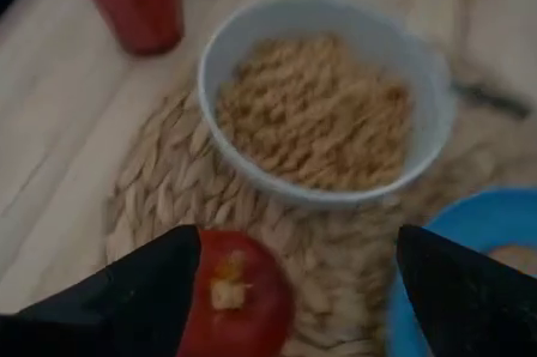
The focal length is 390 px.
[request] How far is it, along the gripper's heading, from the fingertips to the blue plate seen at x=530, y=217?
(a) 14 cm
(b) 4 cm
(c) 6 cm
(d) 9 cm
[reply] a
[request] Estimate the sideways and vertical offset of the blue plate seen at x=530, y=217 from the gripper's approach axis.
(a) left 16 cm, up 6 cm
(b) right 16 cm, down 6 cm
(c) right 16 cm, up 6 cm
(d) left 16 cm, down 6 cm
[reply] b
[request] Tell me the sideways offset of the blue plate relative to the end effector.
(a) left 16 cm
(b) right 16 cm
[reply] b
